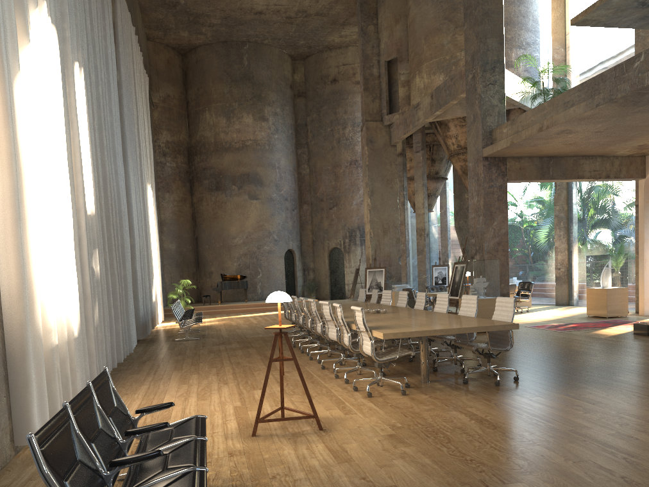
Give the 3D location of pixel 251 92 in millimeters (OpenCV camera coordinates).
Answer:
(-3173, -6522, 25684)

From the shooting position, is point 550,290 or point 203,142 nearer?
point 203,142

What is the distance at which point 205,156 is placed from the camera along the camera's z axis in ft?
84.6

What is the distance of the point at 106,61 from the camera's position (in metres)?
11.0

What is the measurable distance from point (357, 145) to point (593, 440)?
23089 millimetres

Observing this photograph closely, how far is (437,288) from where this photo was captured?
17165mm

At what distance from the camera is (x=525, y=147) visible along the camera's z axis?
1222cm

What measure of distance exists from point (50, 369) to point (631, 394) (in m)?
5.88

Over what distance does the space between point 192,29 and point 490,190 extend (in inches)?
641

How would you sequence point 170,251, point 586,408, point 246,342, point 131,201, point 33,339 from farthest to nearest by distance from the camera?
point 170,251 > point 131,201 > point 246,342 > point 586,408 > point 33,339

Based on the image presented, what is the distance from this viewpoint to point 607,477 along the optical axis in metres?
3.55

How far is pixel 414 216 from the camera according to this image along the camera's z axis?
1142 inches

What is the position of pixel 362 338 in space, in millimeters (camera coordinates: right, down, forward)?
(462, 1143, 6728)

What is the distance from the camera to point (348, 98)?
2674cm

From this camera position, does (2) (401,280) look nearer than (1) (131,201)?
No

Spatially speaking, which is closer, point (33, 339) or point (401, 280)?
point (33, 339)

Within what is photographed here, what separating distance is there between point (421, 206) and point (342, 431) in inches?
588

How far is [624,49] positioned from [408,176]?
28560 millimetres

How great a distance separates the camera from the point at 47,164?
5.89 metres

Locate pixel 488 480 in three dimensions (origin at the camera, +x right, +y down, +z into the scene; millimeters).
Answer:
(1096, 1568, 3575)

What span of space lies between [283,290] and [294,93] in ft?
31.0

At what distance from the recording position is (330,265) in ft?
88.8

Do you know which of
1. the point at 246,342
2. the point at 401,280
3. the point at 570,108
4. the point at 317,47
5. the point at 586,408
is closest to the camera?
the point at 586,408
